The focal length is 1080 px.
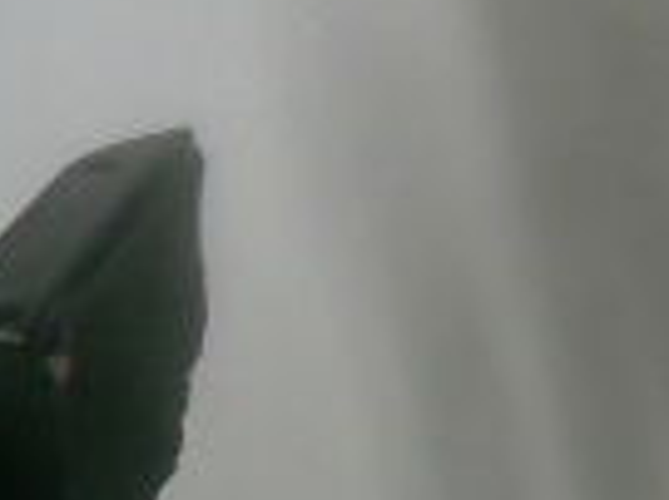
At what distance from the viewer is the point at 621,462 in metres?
0.23

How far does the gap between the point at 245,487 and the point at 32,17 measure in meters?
0.10

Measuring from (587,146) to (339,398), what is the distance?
7.2 cm

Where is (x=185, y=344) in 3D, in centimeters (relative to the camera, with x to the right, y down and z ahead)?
(-1.2, 0.8, 9.4)

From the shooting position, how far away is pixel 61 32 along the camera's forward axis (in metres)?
0.21

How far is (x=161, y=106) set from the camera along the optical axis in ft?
0.69

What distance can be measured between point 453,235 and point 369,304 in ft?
0.07

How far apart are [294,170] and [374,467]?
0.06 m

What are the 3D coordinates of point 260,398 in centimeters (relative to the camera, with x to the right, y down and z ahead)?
(-1.4, 2.9, 21.7)

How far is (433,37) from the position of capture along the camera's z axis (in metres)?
0.21

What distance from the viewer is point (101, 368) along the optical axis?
77 millimetres

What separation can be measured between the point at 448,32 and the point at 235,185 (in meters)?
0.05

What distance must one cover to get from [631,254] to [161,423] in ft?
0.50

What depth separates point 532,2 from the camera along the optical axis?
21.4 cm

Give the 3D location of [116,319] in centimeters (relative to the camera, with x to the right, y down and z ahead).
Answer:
(-1.5, 0.5, 8.0)

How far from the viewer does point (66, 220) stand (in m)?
0.08

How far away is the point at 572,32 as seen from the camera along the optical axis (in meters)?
0.22

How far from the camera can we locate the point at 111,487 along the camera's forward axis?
7.9cm
